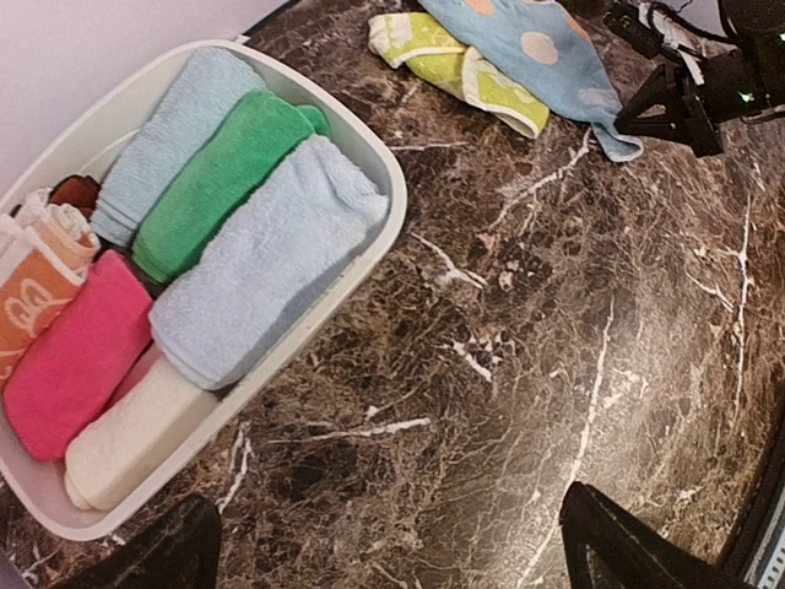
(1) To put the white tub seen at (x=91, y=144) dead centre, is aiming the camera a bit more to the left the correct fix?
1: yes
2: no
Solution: 1
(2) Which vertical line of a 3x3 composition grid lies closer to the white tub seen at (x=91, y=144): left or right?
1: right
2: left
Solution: 2
